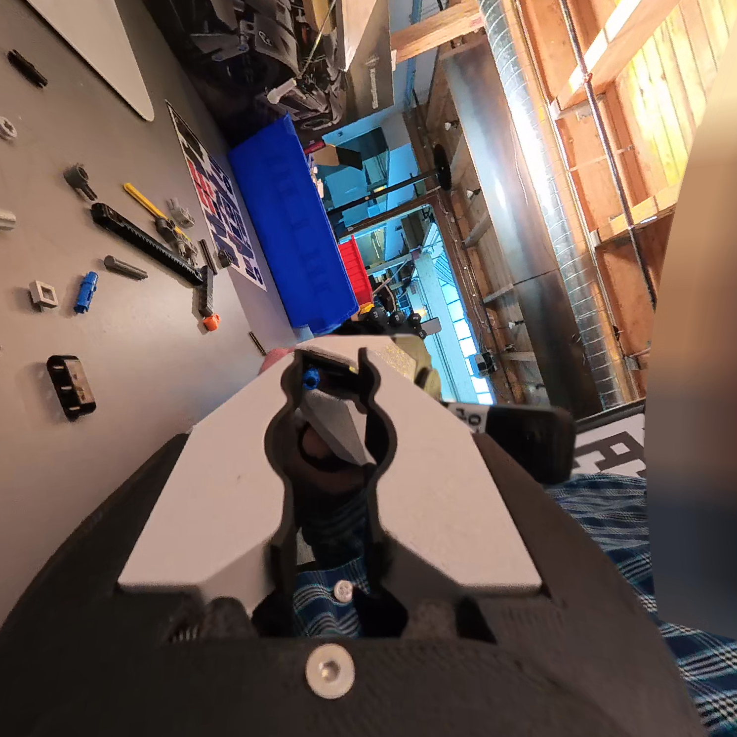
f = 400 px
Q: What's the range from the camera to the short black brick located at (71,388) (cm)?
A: Maybe 13.5 cm.
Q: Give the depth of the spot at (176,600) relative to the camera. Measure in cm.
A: Roughly 5.6 cm.
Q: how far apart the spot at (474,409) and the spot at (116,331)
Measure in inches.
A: Around 8.4 in, point to point.
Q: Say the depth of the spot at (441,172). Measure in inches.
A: I'd estimate 155.2 in.
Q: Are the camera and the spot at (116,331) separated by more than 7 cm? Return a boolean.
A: True
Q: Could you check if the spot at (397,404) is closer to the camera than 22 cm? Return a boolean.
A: True
